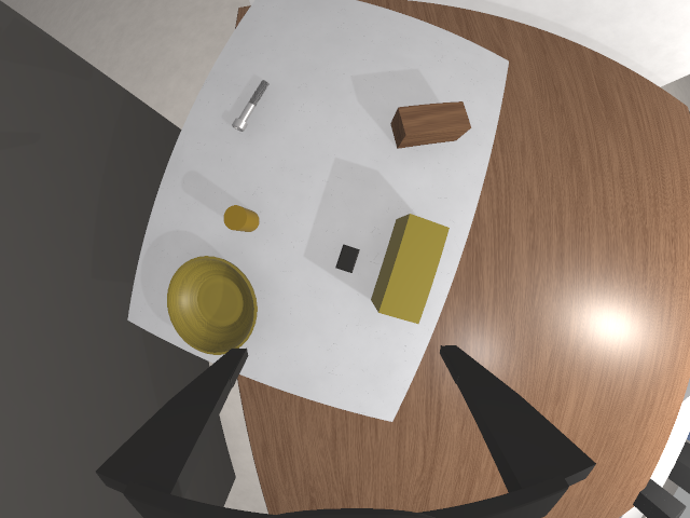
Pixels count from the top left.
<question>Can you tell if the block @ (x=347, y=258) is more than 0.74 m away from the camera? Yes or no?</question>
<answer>No</answer>
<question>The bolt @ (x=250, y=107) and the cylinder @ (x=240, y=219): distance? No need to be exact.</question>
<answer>0.16 m</answer>
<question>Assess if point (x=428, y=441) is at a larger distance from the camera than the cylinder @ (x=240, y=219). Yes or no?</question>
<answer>Yes</answer>
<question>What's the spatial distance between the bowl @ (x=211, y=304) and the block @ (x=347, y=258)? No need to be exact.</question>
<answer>0.19 m</answer>
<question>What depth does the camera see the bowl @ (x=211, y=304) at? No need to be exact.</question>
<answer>0.36 m</answer>
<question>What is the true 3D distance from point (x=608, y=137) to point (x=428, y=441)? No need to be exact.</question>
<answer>0.62 m</answer>
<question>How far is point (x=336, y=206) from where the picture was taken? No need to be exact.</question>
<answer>0.36 m</answer>
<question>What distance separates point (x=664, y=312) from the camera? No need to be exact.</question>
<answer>0.39 m</answer>
